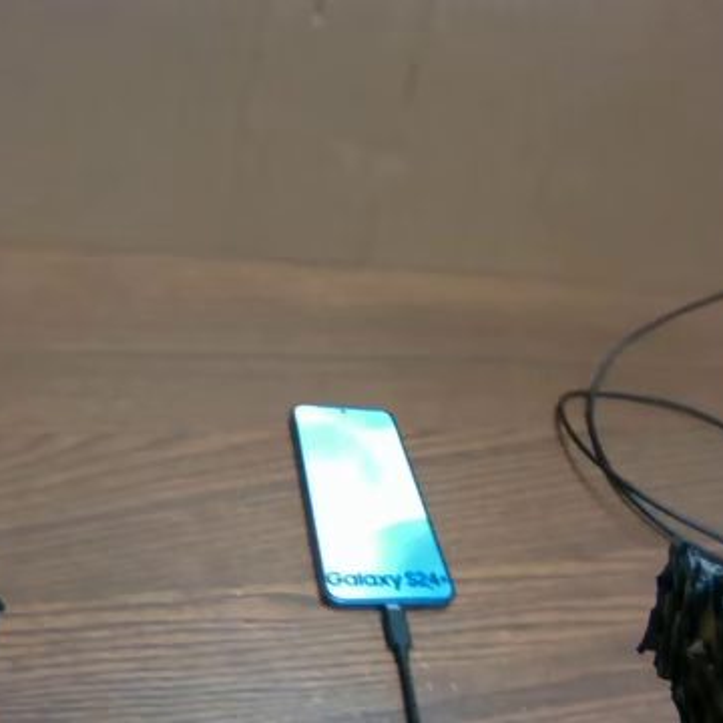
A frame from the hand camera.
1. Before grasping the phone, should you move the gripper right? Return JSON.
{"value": true}
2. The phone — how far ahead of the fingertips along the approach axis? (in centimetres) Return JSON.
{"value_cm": 21.4}
